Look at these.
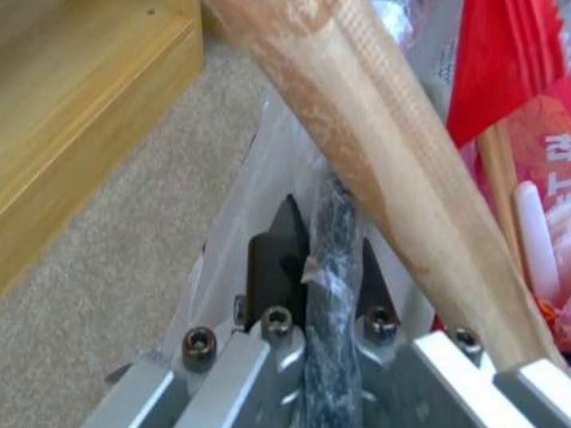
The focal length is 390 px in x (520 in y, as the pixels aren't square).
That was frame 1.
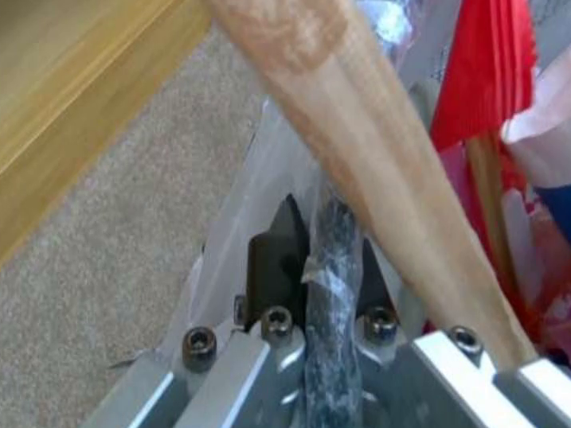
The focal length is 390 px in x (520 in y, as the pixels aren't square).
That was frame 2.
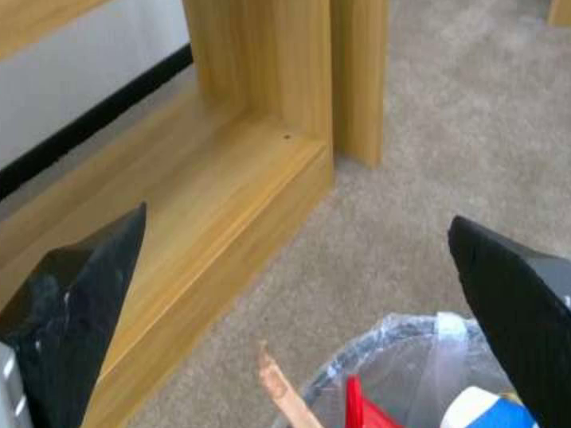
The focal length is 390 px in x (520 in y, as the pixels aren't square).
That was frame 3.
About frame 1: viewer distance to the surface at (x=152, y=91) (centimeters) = 63.5
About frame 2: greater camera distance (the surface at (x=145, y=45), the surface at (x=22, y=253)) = surface at (x=145, y=45)
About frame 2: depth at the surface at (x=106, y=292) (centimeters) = 47.4
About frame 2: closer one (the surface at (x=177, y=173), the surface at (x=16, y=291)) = surface at (x=16, y=291)
